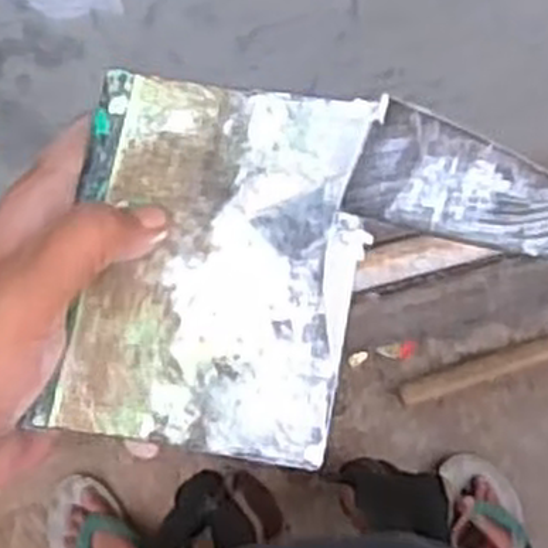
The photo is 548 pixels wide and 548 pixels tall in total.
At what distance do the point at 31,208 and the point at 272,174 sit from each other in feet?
0.241

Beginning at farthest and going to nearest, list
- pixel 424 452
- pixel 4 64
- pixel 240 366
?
pixel 424 452
pixel 4 64
pixel 240 366

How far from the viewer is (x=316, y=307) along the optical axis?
0.319 meters

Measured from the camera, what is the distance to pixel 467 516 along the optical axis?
50.05 inches

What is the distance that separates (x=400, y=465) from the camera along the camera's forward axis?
134.9cm

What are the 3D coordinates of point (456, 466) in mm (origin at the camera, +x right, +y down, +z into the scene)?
(226, 238, 1329)

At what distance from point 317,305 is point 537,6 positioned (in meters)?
0.395

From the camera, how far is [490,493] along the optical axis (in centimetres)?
132.7

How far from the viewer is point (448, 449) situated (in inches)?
53.40

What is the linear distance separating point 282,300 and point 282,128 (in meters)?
0.059

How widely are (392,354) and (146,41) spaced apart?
84.8 cm

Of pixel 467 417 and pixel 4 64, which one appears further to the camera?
pixel 467 417

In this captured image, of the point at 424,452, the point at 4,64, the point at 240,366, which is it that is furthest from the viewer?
the point at 424,452

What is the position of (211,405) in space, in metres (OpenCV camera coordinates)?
(-0.018, 0.038, 0.312)

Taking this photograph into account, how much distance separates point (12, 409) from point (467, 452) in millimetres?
1100

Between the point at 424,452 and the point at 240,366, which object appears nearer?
the point at 240,366

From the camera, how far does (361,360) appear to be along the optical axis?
4.493 ft

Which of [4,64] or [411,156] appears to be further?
[4,64]

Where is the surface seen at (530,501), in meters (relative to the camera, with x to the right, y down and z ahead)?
(0.325, 0.290, 1.361)

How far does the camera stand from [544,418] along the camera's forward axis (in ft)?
4.494

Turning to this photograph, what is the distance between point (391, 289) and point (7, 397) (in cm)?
107.5

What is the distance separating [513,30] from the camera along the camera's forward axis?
0.674 m

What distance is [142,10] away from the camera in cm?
53.3
